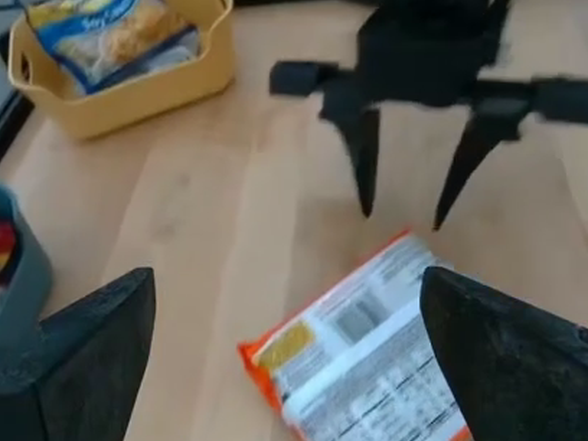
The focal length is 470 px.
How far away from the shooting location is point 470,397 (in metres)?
0.093

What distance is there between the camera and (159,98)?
0.417 meters

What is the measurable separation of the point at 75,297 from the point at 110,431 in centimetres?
28.2

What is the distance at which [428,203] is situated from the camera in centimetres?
34.2

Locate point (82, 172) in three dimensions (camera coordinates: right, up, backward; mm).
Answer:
(-192, 44, -406)

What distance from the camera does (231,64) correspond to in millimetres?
433

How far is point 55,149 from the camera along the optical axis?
16.97 inches

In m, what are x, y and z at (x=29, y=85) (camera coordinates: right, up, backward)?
(-0.223, 0.114, -0.371)

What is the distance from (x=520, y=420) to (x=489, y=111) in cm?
21.0

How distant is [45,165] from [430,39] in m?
0.359

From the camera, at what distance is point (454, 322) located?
9.7 cm

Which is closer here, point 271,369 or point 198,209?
point 271,369

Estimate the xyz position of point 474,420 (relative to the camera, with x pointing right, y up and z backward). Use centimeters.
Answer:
(3.4, -3.8, -9.1)

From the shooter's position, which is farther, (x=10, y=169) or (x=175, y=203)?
(x=10, y=169)

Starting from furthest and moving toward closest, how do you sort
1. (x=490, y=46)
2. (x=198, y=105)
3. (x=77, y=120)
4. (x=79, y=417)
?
(x=198, y=105) → (x=77, y=120) → (x=490, y=46) → (x=79, y=417)

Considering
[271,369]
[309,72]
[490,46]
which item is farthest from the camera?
[309,72]

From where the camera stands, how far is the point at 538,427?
0.246 ft

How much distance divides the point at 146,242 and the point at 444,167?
0.232m

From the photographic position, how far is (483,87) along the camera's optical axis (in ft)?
0.865

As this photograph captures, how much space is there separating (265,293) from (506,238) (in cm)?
16.1

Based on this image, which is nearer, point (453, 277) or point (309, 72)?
point (453, 277)

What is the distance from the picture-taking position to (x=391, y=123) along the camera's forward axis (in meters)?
0.394

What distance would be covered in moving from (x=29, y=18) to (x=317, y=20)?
0.281 metres
